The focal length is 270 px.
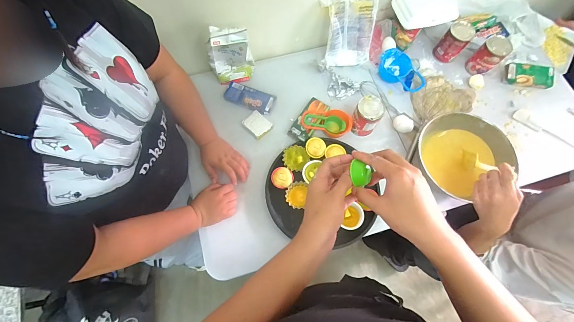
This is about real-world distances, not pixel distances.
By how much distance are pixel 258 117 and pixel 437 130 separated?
47.7 cm

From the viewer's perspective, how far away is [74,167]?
1.198ft

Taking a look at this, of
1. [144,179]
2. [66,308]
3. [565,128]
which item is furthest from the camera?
[66,308]

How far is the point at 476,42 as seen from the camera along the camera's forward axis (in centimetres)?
78.1

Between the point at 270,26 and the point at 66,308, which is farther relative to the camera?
the point at 66,308

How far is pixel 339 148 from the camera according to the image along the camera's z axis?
0.717 meters

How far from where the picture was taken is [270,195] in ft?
2.246

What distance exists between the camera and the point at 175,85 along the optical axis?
1.831ft

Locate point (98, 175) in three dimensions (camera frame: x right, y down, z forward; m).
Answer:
(-0.268, 0.020, 0.387)

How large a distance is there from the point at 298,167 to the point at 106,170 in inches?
16.81

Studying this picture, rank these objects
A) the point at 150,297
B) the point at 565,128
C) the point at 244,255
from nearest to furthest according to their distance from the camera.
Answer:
the point at 244,255, the point at 565,128, the point at 150,297

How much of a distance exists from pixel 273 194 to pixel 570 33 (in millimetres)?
1084

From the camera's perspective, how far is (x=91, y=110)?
1.275 ft

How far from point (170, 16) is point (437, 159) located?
76.2 cm

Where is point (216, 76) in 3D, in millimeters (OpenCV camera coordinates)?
(-197, -237, 761)

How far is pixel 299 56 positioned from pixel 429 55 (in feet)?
1.302

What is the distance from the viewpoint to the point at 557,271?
573 mm

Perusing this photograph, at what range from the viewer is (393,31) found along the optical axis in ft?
2.589

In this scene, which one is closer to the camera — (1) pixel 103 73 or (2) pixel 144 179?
(1) pixel 103 73

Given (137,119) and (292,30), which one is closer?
(137,119)

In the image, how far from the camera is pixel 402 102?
31.07 inches

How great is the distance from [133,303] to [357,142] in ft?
3.345

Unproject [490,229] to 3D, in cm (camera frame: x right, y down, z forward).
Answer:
(44.0, 14.7, 58.8)
